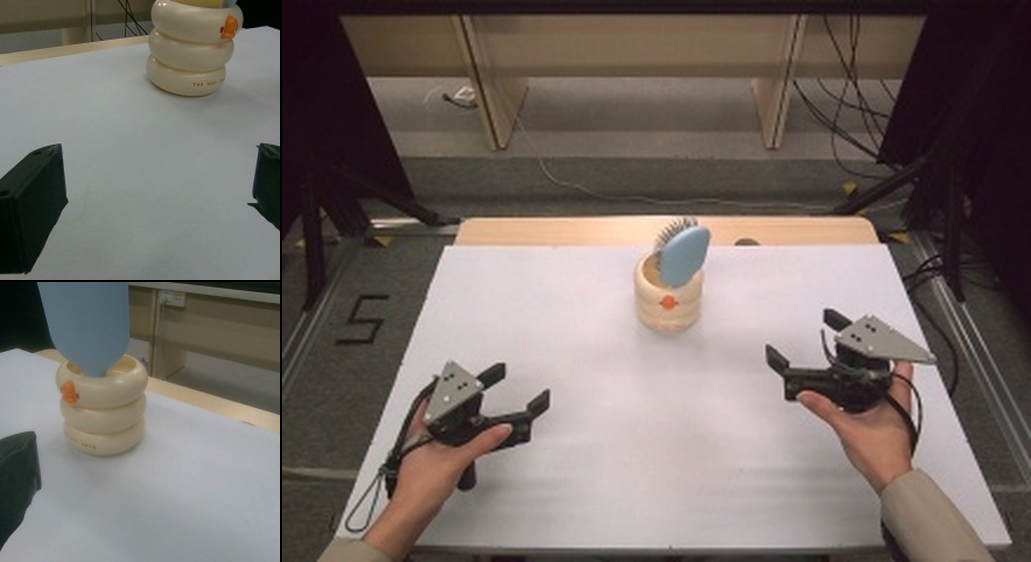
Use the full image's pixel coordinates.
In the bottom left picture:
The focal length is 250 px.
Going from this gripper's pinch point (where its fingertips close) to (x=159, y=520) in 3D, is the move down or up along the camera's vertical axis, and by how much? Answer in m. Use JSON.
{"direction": "down", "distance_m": 0.085}

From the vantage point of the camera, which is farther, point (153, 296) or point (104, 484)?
point (153, 296)

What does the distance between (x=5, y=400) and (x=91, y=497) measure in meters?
0.25

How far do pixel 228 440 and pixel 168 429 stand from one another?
8.1 centimetres

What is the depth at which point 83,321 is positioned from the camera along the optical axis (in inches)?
8.29

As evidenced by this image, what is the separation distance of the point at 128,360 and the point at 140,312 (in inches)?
64.30

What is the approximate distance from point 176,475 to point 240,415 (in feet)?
0.72

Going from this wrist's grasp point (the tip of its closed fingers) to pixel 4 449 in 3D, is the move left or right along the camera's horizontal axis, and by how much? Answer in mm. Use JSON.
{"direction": "left", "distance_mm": 49}

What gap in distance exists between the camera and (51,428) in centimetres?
35.0

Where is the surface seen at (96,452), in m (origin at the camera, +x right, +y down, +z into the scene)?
(-0.051, 0.036, 0.298)

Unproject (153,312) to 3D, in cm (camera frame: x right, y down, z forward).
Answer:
(9.2, -74.6, 173.1)

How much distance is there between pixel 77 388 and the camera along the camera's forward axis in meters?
0.25

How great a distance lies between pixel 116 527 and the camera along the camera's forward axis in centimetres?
22.8

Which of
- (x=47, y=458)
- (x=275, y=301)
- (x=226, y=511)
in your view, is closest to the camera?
(x=226, y=511)

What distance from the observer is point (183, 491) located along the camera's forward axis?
26.5cm

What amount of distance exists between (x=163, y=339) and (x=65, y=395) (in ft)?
5.52

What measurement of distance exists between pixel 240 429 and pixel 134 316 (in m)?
1.66

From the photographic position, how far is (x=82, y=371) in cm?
28.1

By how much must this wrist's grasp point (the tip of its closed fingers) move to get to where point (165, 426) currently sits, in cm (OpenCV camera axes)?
(2.8, -0.1, 25.2)

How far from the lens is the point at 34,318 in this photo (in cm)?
141.0

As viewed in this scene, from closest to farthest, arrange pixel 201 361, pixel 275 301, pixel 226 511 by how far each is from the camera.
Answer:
pixel 226 511 → pixel 275 301 → pixel 201 361

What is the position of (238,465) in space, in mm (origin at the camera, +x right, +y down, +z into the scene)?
(117, 52, 301)

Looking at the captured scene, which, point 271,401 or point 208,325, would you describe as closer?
point 208,325

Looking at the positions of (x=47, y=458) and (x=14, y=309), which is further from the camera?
(x=14, y=309)

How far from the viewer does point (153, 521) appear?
23.4 centimetres

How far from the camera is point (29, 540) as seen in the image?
214 millimetres

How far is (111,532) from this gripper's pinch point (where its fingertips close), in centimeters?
14.8
